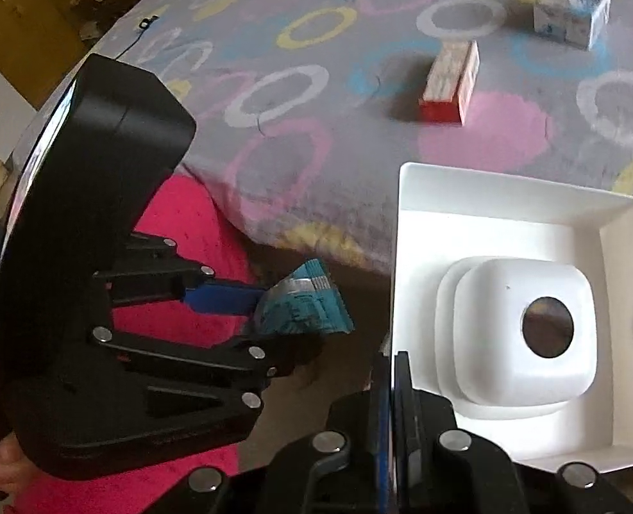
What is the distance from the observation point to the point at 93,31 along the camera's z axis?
100.40 inches

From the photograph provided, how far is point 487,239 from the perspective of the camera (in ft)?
0.486

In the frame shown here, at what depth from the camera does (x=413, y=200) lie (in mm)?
151

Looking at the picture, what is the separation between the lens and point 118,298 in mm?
166

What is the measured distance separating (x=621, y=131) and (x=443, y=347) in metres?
0.251

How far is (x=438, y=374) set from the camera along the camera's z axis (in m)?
0.131

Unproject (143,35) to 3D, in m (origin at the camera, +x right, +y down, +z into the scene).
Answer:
(-0.444, -0.526, 0.782)

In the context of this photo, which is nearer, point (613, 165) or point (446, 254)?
point (446, 254)

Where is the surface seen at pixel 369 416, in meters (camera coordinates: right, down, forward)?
(0.012, 0.038, 0.088)

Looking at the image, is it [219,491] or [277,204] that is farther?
[277,204]

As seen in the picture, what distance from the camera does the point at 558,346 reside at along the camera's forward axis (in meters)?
0.110

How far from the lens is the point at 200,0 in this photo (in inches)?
29.46

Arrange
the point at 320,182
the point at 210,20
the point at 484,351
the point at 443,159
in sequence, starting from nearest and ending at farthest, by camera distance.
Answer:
the point at 484,351, the point at 443,159, the point at 320,182, the point at 210,20

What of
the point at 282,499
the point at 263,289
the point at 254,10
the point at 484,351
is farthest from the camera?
the point at 254,10

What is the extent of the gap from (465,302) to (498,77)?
0.897ft

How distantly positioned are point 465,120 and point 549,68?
0.358ft

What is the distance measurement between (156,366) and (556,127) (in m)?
0.302

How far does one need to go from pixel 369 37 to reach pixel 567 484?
455mm

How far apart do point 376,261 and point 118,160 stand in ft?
0.770

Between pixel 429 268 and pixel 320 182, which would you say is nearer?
pixel 429 268

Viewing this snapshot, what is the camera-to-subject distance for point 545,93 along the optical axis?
0.891ft

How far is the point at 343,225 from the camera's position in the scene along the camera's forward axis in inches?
11.83

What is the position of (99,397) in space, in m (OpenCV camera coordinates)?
(-0.065, 0.039, 0.097)
